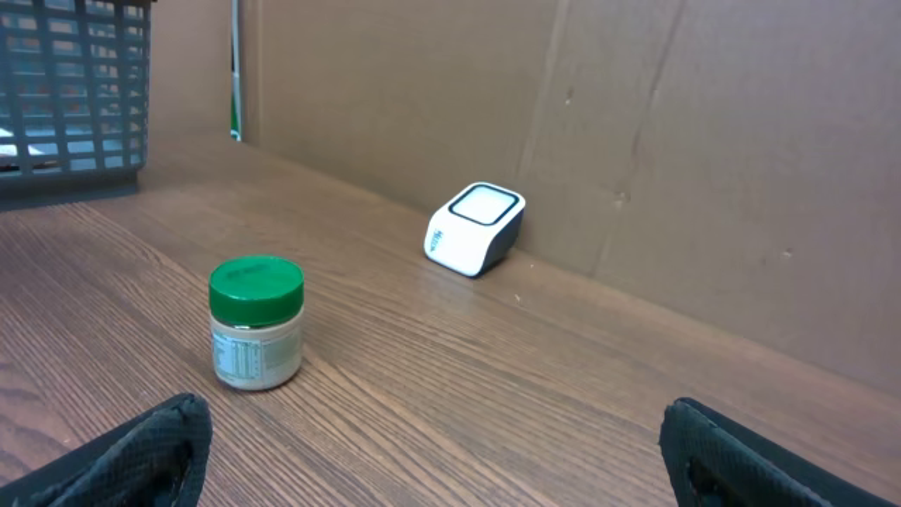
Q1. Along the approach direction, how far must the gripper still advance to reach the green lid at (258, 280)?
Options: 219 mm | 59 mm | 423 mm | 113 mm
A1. 219 mm

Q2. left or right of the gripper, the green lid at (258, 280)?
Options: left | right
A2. left

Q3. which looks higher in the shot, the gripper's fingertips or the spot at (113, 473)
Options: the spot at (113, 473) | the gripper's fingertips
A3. the gripper's fingertips

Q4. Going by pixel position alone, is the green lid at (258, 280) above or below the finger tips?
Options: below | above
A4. above

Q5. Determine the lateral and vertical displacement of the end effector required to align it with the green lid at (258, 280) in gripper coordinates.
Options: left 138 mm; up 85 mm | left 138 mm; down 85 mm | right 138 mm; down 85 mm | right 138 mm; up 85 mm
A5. left 138 mm; down 85 mm

